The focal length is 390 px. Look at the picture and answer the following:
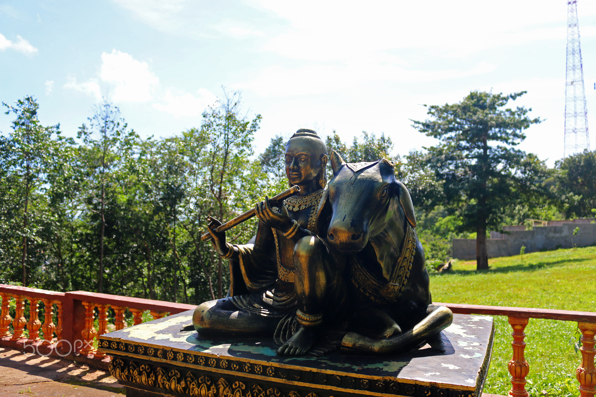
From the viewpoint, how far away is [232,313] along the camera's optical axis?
91.2 inches

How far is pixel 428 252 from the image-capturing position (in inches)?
987

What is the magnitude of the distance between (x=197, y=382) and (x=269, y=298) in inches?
25.1

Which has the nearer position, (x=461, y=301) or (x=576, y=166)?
(x=461, y=301)

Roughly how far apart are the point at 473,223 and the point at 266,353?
18328mm

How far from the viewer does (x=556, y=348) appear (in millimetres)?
6230

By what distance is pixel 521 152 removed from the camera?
17828mm

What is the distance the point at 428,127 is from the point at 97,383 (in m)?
18.5

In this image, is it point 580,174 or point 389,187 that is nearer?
point 389,187

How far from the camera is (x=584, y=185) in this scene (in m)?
29.1

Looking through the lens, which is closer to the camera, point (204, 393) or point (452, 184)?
point (204, 393)

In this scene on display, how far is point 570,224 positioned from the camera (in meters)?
24.4

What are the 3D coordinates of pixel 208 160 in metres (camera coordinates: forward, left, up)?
(11.98, 2.74, 1.15)

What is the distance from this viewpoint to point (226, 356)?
1941mm

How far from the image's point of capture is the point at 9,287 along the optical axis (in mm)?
4961

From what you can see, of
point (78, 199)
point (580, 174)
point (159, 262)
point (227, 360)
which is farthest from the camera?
point (580, 174)

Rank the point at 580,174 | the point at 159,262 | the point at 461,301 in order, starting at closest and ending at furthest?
the point at 461,301
the point at 159,262
the point at 580,174

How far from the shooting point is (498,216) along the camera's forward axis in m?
18.3

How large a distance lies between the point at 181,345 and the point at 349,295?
98 centimetres

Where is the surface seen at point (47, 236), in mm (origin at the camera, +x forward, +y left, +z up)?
(12023, 7726, -1158)

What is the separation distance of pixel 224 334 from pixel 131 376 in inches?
23.3

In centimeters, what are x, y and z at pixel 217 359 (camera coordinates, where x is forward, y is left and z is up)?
(197, 41, -81)

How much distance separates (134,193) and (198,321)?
1248cm
